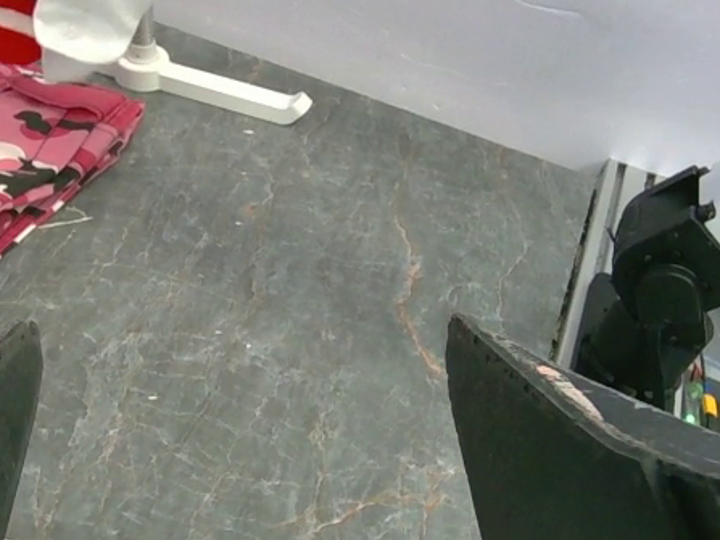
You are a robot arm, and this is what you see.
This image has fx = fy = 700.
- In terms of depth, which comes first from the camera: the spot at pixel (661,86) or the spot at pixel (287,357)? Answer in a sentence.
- Between the spot at pixel (661,86) and the spot at pixel (287,357), the one that comes first in depth is the spot at pixel (287,357).
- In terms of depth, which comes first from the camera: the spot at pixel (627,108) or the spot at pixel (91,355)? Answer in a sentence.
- Between the spot at pixel (627,108) and the spot at pixel (91,355), the one that comes first in depth is the spot at pixel (91,355).
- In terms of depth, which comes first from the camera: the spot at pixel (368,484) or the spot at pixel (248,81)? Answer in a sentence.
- Between the spot at pixel (368,484) and the spot at pixel (248,81), the one that comes first in depth is the spot at pixel (368,484).
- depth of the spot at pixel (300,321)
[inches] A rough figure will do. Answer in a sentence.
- Measured from the camera, the spot at pixel (300,321) is 20 inches away.
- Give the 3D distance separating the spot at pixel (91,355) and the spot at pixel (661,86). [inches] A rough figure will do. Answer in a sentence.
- The distance separating the spot at pixel (91,355) and the spot at pixel (661,86) is roughly 23 inches.
